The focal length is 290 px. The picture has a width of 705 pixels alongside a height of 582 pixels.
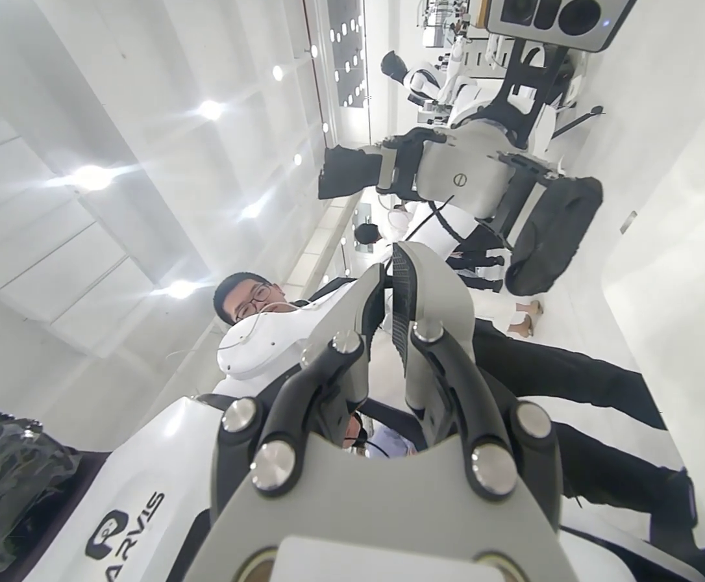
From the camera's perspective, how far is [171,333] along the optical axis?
4.413 metres

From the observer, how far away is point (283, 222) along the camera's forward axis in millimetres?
5617

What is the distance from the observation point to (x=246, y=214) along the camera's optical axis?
193.02 inches

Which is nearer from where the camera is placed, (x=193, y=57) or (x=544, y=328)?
(x=544, y=328)

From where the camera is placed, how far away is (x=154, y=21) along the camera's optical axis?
130.05 inches

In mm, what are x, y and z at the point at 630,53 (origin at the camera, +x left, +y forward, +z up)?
(-1513, 1277, 1294)

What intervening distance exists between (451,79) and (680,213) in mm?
2572

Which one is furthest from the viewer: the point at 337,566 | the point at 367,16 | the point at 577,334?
the point at 367,16

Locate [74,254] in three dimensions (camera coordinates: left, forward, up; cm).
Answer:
(289.8, 342.9, 42.8)

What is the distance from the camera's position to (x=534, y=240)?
13.0cm

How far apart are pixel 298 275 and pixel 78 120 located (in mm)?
3425

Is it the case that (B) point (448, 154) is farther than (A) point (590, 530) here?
No

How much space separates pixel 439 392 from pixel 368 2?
716.8cm

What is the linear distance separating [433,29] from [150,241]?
18.313ft

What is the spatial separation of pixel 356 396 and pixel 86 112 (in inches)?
176.74

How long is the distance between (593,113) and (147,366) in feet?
17.649

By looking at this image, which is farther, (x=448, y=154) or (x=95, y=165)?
(x=95, y=165)

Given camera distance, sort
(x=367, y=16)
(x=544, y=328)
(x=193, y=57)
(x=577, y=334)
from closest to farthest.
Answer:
(x=577, y=334) < (x=544, y=328) < (x=193, y=57) < (x=367, y=16)

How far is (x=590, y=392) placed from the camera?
791 millimetres

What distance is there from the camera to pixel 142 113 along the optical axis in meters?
3.443

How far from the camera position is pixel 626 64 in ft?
4.272

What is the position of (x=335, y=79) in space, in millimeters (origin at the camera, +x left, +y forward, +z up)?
(337, 5795, 4535)

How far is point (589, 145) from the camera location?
1.622 metres
